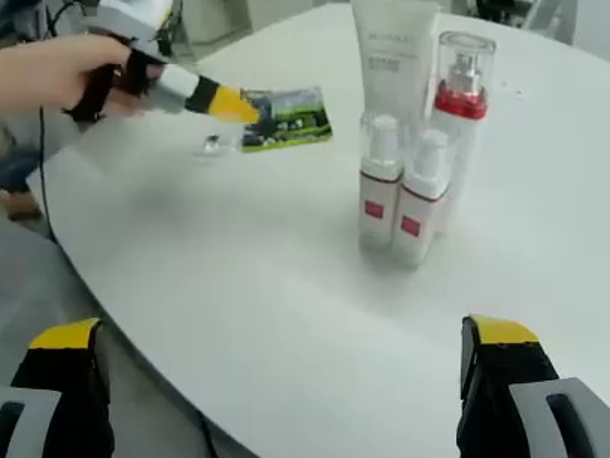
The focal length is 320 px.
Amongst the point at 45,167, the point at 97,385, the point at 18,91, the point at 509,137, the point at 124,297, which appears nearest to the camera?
the point at 97,385

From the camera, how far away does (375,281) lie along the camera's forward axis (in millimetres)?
249

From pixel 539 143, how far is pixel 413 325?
31.7 cm

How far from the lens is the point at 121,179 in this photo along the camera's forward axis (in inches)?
14.99

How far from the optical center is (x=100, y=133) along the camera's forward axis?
0.494m

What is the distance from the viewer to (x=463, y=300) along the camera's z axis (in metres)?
0.224

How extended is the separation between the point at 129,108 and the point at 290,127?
0.212 m

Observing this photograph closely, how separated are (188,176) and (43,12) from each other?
1.418 meters

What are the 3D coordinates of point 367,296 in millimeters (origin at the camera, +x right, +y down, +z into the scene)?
(49, 53, 241)

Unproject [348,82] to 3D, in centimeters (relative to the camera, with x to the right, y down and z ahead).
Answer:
(7.6, -24.2, 48.5)

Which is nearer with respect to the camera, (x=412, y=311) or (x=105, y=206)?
(x=412, y=311)

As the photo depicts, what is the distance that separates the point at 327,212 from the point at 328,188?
0.033m

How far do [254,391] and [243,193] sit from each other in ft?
0.679

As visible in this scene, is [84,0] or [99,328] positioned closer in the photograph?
[99,328]

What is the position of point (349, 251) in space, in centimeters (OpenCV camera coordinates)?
(3.8, 2.0, 27.0)

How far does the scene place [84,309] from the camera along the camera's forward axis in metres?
0.263

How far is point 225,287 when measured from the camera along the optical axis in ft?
0.854

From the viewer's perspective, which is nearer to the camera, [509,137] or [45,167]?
[509,137]

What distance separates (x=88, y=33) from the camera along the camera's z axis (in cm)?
19.0

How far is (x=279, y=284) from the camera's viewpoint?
0.844 feet

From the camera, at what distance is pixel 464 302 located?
223 mm

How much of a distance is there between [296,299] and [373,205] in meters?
0.094

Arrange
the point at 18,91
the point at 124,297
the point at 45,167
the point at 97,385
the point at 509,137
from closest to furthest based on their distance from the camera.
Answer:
the point at 97,385, the point at 18,91, the point at 124,297, the point at 509,137, the point at 45,167
